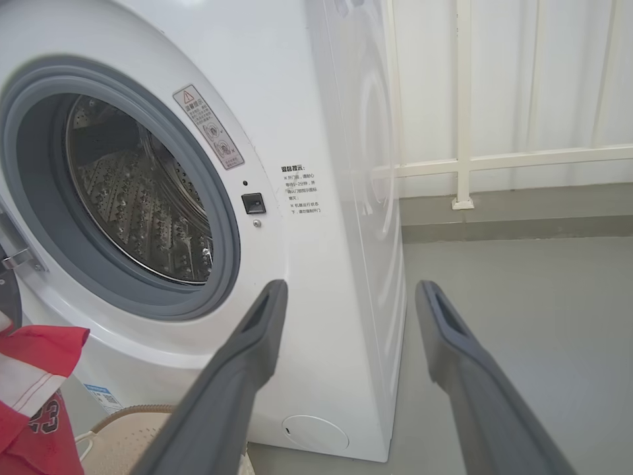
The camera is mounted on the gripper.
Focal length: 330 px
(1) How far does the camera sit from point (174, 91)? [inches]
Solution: Close to 11.7 in.
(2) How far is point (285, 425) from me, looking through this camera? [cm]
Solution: Roughly 47.0 cm from the viewpoint.
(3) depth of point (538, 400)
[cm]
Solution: It's 51.5 cm away.
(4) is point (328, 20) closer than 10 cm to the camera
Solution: no
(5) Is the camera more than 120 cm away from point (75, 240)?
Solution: no
